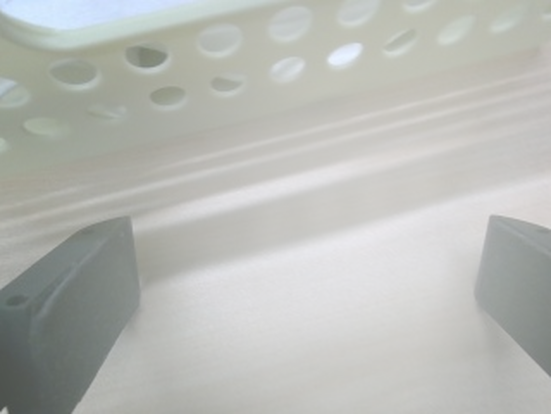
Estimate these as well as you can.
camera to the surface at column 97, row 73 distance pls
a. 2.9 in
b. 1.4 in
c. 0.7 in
a
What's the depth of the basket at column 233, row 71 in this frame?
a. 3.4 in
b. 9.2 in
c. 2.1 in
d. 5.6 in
a
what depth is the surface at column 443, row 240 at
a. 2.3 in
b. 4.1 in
b
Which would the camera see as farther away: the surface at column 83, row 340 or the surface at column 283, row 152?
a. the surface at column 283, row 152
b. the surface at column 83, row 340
a
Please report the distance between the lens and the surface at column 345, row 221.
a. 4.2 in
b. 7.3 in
a
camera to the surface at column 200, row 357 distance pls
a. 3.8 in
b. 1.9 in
a
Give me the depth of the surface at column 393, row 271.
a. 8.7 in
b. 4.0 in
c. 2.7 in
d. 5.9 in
b
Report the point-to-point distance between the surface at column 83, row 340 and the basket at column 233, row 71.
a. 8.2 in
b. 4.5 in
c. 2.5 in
c
